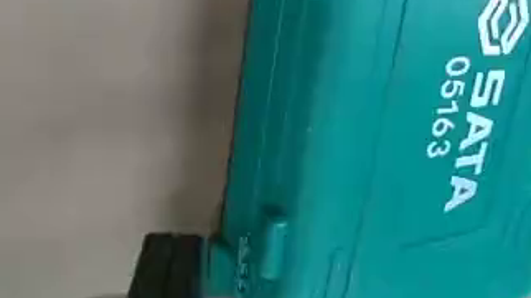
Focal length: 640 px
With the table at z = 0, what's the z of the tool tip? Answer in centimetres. 16.9 cm
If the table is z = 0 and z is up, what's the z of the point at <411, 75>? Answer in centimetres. 7.8 cm
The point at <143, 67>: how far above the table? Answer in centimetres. 0.0 cm
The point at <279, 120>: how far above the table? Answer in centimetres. 4.5 cm
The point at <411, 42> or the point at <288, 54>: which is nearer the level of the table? the point at <288, 54>
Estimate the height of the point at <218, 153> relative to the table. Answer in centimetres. 0.0 cm
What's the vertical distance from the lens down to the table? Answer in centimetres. 28.3 cm
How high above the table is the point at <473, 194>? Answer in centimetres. 8.1 cm
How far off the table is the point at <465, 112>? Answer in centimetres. 8.1 cm
